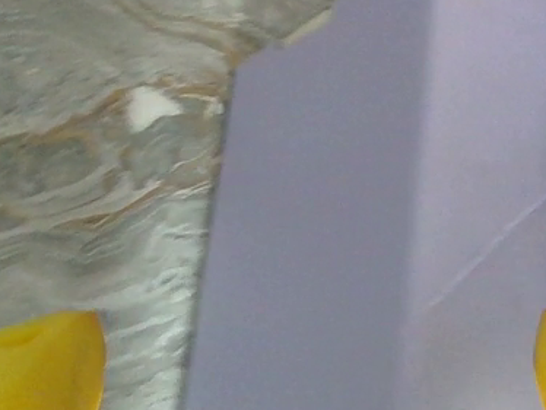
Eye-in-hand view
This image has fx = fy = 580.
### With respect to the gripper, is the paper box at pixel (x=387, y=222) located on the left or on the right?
right

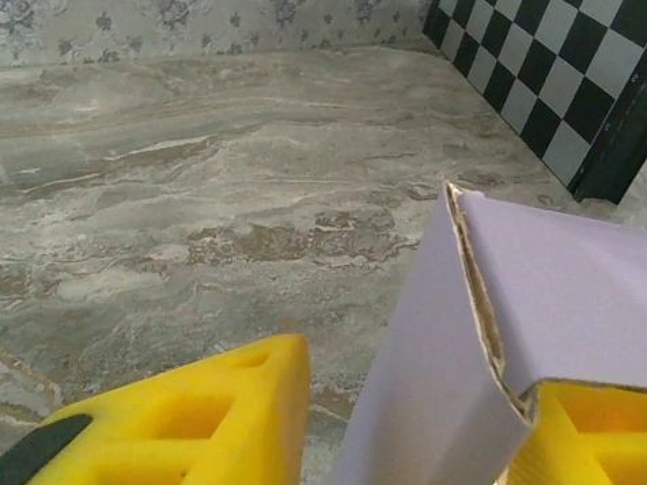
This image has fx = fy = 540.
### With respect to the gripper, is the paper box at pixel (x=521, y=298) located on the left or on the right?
right

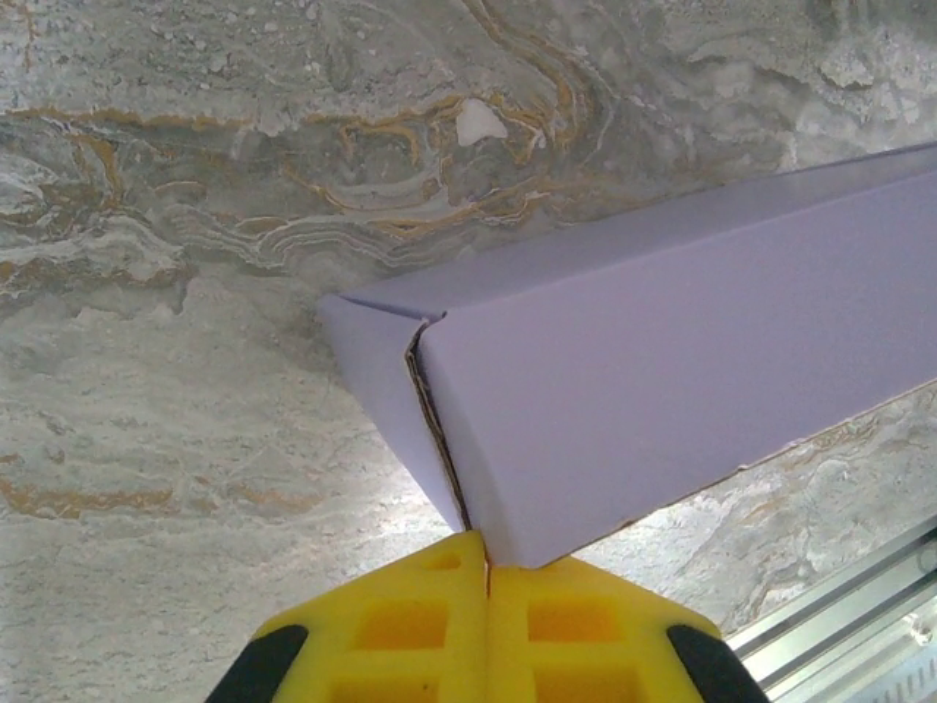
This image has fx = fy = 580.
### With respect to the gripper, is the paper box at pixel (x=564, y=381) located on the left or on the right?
right

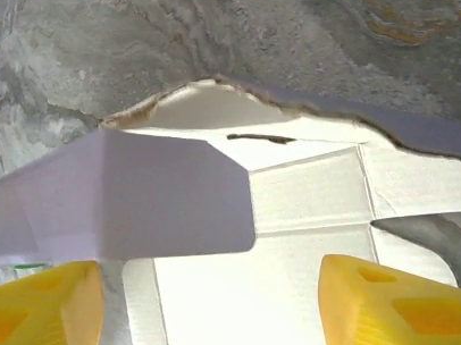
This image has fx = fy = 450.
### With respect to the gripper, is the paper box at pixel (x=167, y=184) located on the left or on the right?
left

